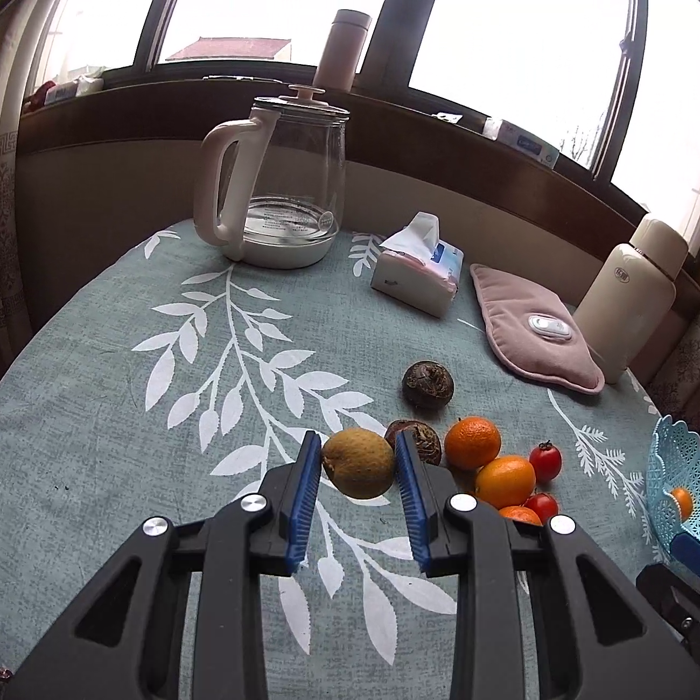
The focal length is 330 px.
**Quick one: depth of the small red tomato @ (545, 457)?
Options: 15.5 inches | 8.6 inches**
8.6 inches

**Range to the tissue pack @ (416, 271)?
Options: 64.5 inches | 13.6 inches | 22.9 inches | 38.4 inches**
13.6 inches

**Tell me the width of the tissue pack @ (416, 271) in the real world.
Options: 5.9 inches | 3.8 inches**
3.8 inches

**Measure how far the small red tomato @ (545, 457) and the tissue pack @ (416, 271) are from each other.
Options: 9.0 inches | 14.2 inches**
9.0 inches

